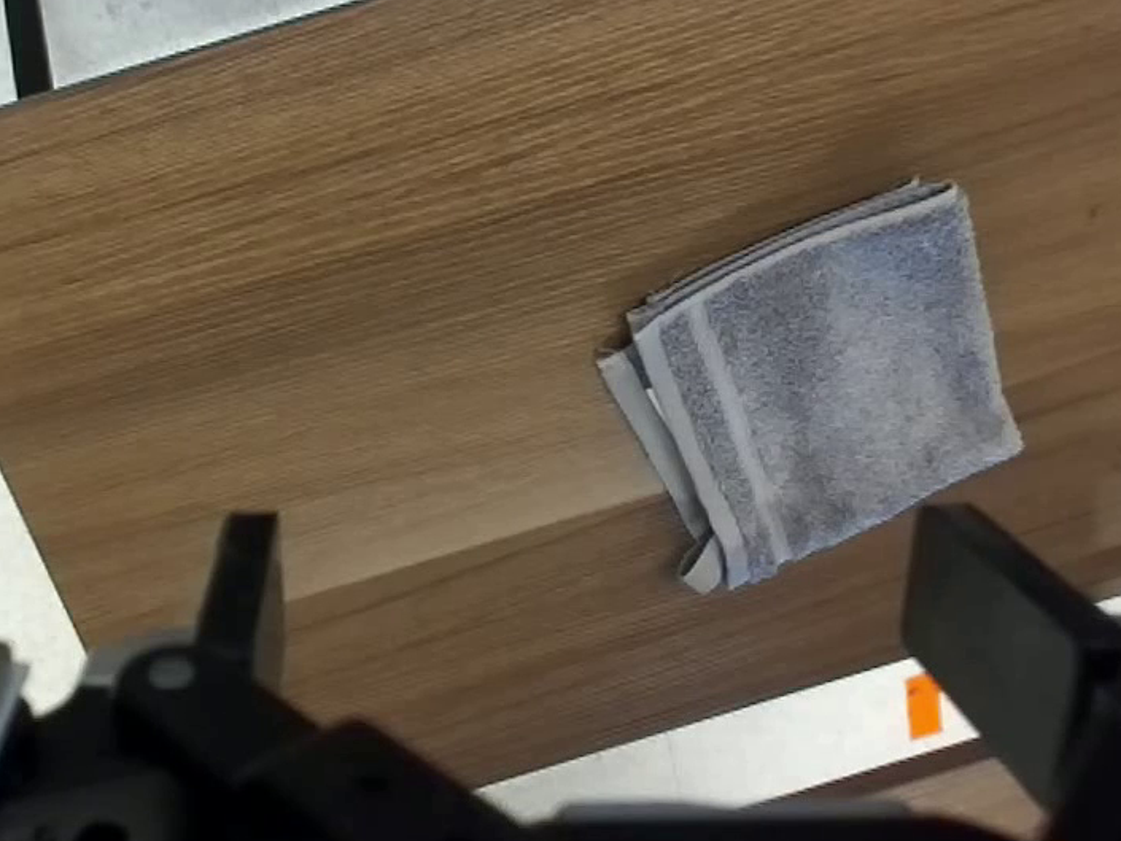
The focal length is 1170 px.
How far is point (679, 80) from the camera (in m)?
0.55
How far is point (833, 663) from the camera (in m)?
0.72
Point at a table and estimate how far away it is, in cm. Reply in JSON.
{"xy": [339, 277], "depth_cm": 56.7}
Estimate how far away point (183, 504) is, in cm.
60.7
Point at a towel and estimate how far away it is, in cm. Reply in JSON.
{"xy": [840, 363], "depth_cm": 61.8}
